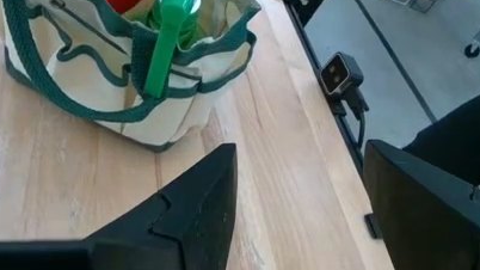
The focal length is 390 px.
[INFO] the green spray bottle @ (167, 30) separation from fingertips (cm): 12.5
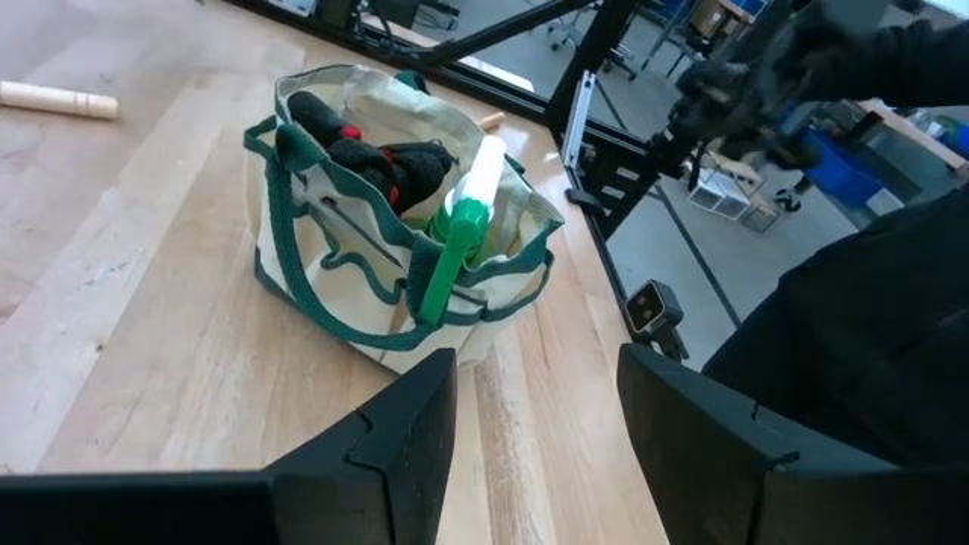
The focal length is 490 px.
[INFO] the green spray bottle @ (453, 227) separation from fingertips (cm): 10.8
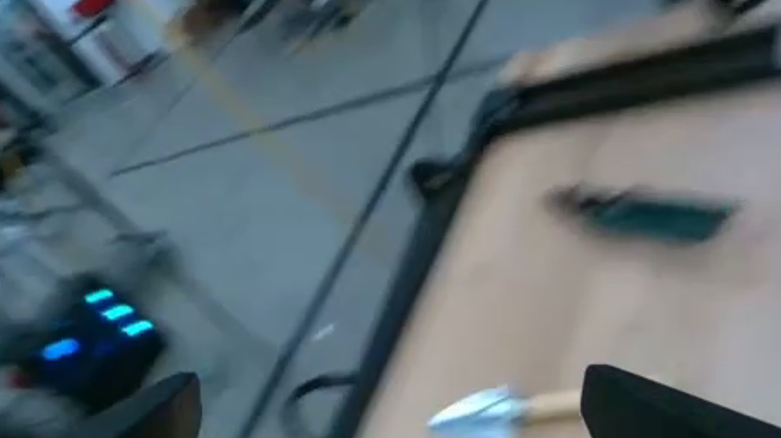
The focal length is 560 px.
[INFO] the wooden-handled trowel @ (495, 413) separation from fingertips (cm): 33.6
